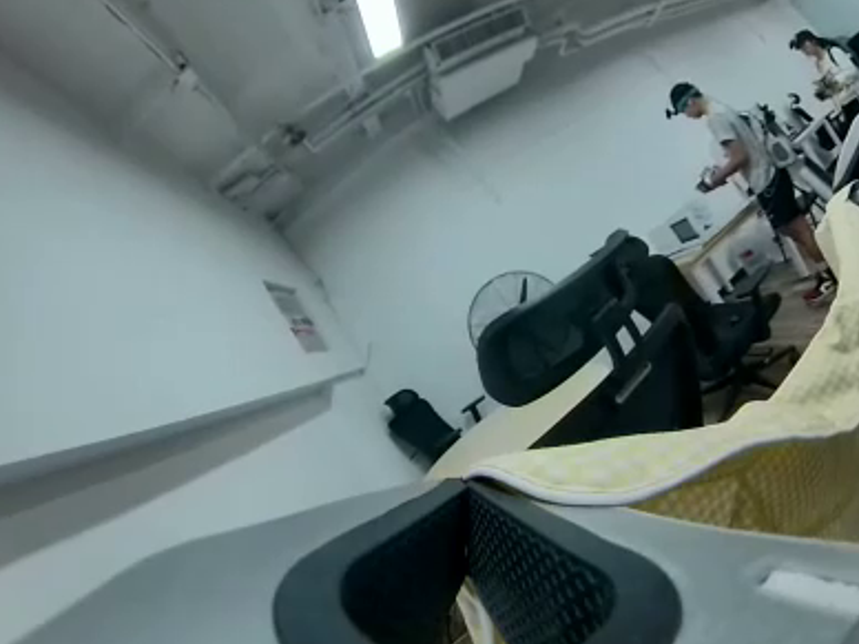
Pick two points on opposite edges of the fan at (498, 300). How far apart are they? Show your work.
Real size ≈ 66.2 cm
Endpoints: (468, 323), (534, 274)
Size in the image = √((534 − 468)² + (323 − 274)²) = 82 px
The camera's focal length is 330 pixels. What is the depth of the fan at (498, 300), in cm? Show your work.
Depth = focal length × real size ÷ size in the image = 330 × 66.2 ÷ 82 = 266.4 cm
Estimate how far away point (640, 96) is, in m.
3.24
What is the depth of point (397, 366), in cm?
291.7
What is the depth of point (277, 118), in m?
2.15
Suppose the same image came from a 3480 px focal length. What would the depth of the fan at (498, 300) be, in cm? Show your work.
Depth = focal length × real size ÷ size in the image = 3480 × 66.2 ÷ 82 = 2809.5 cm
